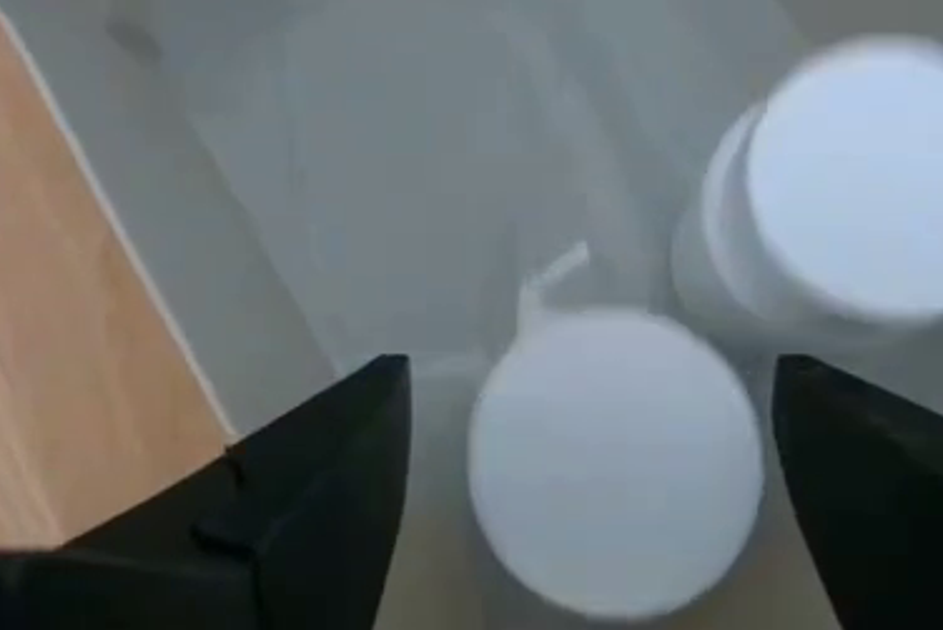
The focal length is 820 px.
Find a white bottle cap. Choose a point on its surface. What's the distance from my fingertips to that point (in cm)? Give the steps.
Where the fingertips would meet: pixel (586, 385), depth ≈ 10.9 cm
White bottle cap: pixel (615, 445), depth ≈ 9.5 cm
Ahead = object depth − fingertip depth = 9.5 − 10.9 = -1.4 cm
Right of the fingertips ≈ 0.2 cm
Down from the fingertips ≈ 0.5 cm
Distance = √(ahead² + right² + down²) = √((-1.4)² + 0.2² + 0.5²) = 1.5 cm
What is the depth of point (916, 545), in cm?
7.5
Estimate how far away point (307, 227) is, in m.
0.18
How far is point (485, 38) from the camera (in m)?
0.18
